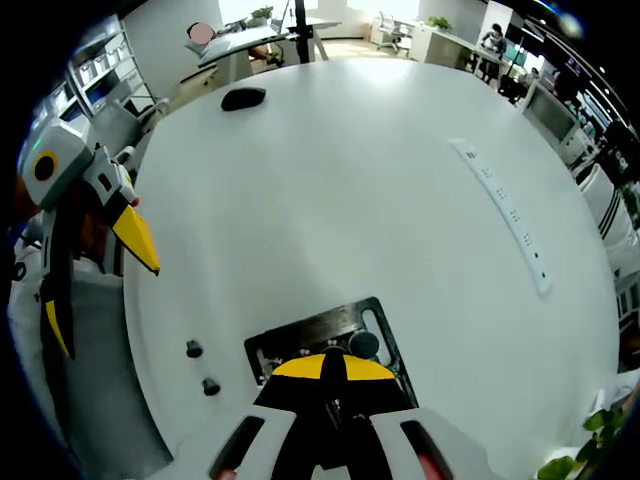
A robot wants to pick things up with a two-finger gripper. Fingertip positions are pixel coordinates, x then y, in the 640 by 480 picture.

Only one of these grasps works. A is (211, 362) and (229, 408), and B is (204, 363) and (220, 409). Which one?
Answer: B

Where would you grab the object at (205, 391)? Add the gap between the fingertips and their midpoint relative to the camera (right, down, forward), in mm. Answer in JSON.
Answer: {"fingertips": [[211, 401], [215, 374]], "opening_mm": 34, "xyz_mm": [-121, 138, 164]}

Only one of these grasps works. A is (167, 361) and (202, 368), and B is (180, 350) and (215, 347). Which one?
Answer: B

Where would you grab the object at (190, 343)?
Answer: [[182, 337], [211, 359]]

